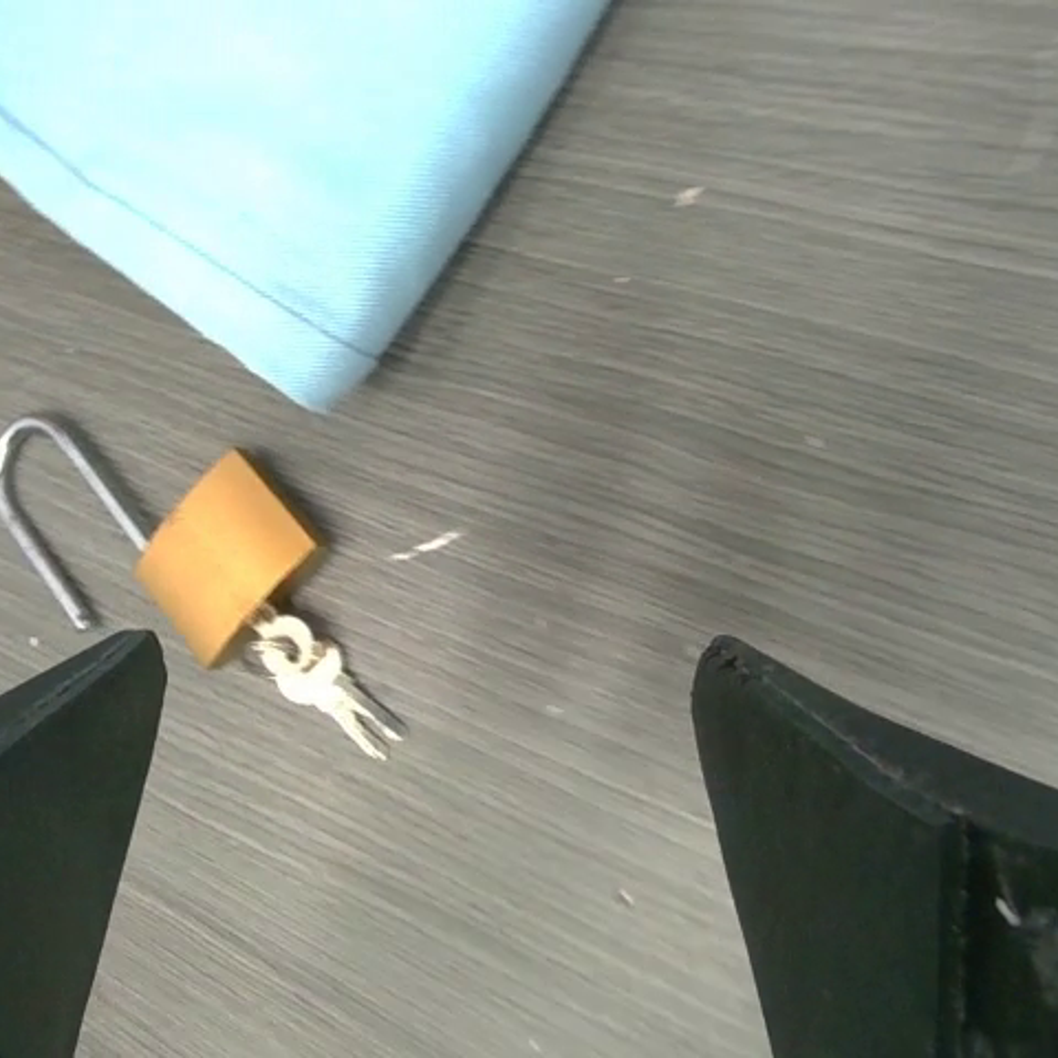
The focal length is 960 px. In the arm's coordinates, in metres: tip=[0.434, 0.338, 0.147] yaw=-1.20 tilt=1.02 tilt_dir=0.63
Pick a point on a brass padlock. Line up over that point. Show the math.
Brass padlock: at (232, 549)
Where the gripper would land: (597, 643)
Gap right in the picture ≈ -0.109 m
Gap up in the picture ≈ 0.028 m
Picture right, in the arm's axes = (cos(yaw), sin(yaw)) = (cos(-1.20), sin(-1.20)) = (0.362, -0.932)
Picture up, in the arm's axes = (-sin(yaw), cos(yaw)) = (0.932, 0.362)
Move = gap right · picture right + gap up · picture up = -0.109 · (0.362, -0.932) + 0.028 · (0.932, 0.362) = (-0.013, 0.112) m
Target = tip + move = (0.434, 0.338) + (-0.013, 0.112) = (0.421, 0.450) m
Distance to move = √((-0.013)² + 0.112²) = 0.113 m
Lined up before moving (within 0.02 m)? 0.113 ≥ 0.02, so no
